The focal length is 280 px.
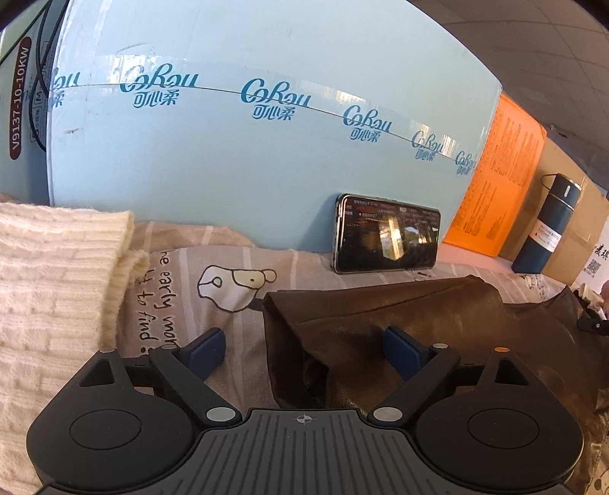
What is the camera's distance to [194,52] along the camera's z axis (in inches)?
5.45

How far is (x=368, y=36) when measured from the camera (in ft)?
0.572

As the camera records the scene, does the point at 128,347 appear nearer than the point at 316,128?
Yes

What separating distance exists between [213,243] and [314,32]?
17.9 cm

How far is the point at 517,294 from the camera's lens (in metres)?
0.339

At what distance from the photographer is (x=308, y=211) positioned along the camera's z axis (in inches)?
9.81

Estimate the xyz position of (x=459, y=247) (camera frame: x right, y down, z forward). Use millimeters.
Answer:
(274, -26, 451)

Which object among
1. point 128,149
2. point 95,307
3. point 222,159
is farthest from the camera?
point 222,159

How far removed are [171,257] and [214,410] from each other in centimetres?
14.3

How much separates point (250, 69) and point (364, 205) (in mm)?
158

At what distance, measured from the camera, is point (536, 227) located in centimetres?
40.4

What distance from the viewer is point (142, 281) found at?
0.161m

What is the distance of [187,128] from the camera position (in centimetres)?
16.7

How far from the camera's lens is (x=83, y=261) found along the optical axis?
116 millimetres

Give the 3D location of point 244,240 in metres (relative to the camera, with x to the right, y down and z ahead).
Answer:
(-0.049, -0.017, 0.225)

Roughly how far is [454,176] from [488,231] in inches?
8.02

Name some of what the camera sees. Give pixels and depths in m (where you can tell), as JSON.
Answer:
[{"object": "phone", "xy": [386, 234], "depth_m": 0.280}, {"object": "dark brown leather-like garment", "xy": [437, 316]}, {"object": "cream knit sweater", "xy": [49, 300]}, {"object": "pale blue carton", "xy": [266, 152], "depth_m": 0.203}, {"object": "striped cartoon bedsheet", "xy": [236, 334], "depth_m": 0.154}]

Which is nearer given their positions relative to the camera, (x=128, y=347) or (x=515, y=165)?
(x=128, y=347)
